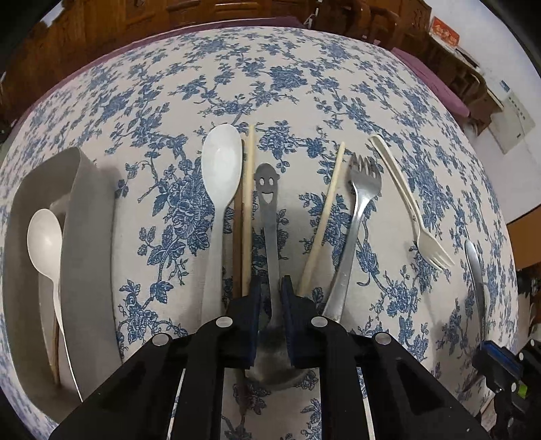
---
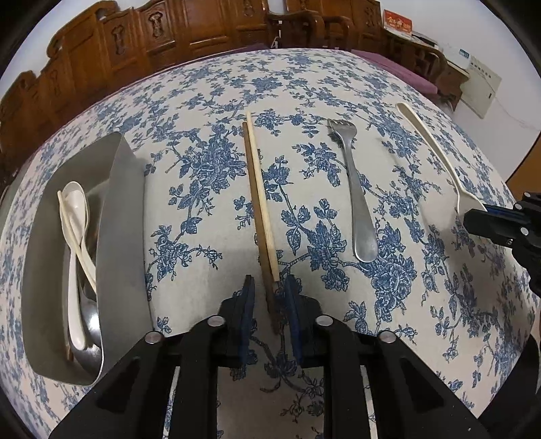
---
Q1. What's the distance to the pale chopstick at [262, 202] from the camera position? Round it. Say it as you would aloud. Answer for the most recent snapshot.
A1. Sixteen centimetres.

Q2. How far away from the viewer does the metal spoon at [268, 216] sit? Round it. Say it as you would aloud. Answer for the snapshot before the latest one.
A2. Fifteen centimetres.

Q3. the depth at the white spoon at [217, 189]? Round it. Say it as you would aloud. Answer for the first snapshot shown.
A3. Fourteen centimetres.

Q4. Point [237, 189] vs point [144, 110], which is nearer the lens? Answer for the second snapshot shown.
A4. Point [237, 189].

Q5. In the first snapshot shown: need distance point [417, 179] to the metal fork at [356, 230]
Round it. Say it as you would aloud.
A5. Eleven centimetres.

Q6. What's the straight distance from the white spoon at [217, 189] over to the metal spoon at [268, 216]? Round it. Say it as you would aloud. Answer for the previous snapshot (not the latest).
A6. Four centimetres.

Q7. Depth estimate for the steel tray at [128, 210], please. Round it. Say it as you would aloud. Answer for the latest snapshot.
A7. Thirteen centimetres.

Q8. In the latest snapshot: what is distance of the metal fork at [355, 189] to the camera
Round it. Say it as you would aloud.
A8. Sixteen centimetres.

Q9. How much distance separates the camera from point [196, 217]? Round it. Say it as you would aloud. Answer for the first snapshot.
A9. Fourteen centimetres.

